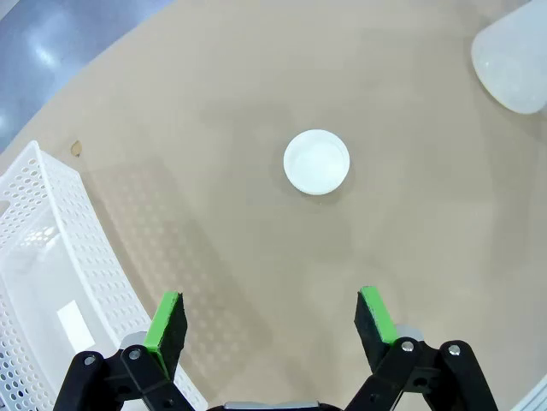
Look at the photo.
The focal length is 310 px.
For this image, determine the depth of the frosted conical flask at (513,60). around 7.6 inches
For this image, determine the depth of the small white round cap at (316,161). around 9.8 inches
For this image, determine the depth of the white perforated basket at (51,282). around 10.7 inches
For this image, determine the depth of the point at (228,243). around 10.1 inches
For this image, determine the depth of the point at (310,311). around 9.6 inches
